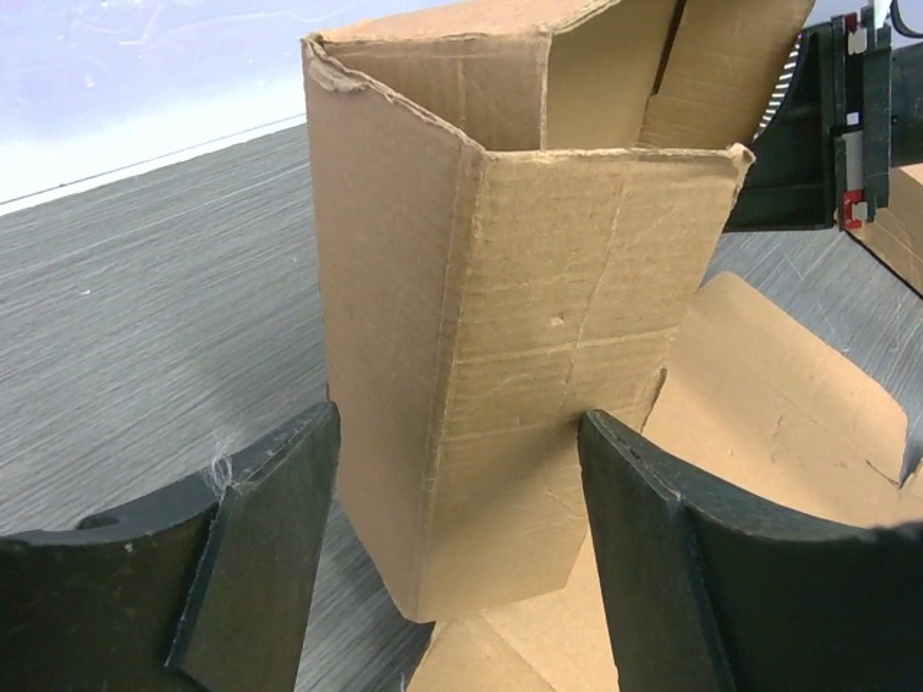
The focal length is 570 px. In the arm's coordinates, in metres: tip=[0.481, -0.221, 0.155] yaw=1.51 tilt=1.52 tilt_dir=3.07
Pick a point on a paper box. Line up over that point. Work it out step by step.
Paper box: at (514, 253)
Spot straight below the gripper: (453, 412)
Offset right in the picture ≈ -0.001 m
Offset up in the picture ≈ 0.003 m
Picture right, in the arm's axes = (cos(yaw), sin(yaw)) = (cos(1.51), sin(1.51)) = (0.061, 0.998)
Picture up, in the arm's axes = (-sin(yaw), cos(yaw)) = (-0.998, 0.061)
Move = offset right · picture right + offset up · picture up = -0.001 · (0.061, 0.998) + 0.003 · (-0.998, 0.061) = (-0.003, -0.001) m
New position = tip + move = (0.481, -0.221) + (-0.003, -0.001) = (0.478, -0.222) m
Length of the move = √((-0.003)² + (-0.001)²) = 0.003 m
Lined up already (within 0.02 m)? 0.003 < 0.02, so yes
